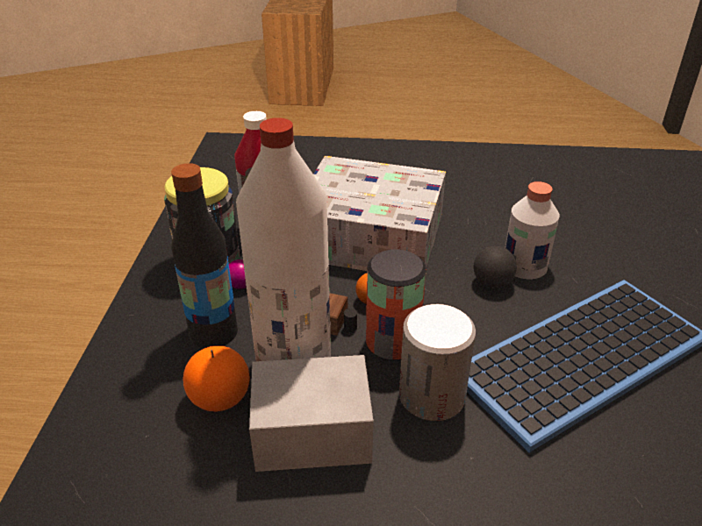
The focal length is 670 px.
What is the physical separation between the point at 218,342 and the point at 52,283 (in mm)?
1751

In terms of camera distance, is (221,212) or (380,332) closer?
(380,332)

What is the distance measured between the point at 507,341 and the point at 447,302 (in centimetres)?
10.9

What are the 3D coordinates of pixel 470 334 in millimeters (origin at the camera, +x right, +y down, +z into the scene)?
(121, 72, 678)

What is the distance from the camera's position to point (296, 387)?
2.226 feet

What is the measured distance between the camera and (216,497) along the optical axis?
655mm

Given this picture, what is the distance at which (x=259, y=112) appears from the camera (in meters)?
0.907

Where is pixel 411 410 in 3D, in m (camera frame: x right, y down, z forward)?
(0.066, 0.161, 0.729)

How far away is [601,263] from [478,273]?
198 millimetres

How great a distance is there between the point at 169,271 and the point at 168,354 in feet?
0.544

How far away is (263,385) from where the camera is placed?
680 mm

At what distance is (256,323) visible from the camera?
71.4cm

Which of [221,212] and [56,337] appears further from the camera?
[56,337]

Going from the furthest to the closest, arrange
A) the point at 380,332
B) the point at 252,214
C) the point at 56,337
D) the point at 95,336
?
the point at 56,337
the point at 95,336
the point at 380,332
the point at 252,214

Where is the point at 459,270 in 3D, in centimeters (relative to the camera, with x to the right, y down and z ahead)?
(15.2, 1.0, 93.9)

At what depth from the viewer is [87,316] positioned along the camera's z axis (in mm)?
2193

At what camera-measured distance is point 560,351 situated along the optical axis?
0.790m

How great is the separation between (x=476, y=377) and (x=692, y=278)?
1.267 ft

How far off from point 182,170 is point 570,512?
515mm

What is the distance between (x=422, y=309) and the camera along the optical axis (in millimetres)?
708

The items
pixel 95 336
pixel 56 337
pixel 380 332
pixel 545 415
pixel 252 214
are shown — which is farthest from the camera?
pixel 56 337

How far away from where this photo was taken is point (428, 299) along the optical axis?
0.890m
